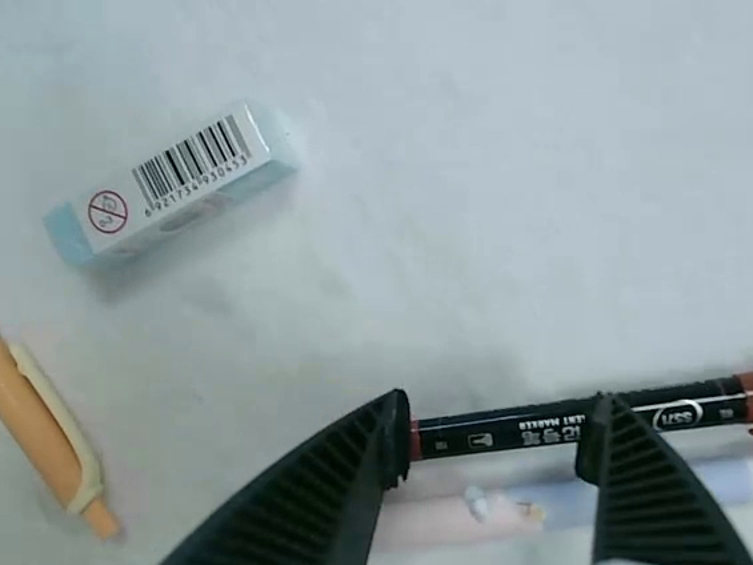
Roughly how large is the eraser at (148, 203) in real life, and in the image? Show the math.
True size ~ 6.1 cm
Edge pixels: (60, 253), (284, 127)
Size in the image = sqrt((284 - 60)**2 + (253 - 127)**2) = 257 px
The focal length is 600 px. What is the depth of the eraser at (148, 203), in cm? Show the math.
Depth = focal length * true size / size in the image = 600 * 6.1 / 257 = 14.2 cm
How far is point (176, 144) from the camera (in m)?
0.137
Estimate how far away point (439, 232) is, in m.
0.149
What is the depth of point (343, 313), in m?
0.154
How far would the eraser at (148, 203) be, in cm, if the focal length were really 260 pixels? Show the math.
Depth = focal length * true size / size in the image = 260 * 6.1 / 257 = 6.2 cm
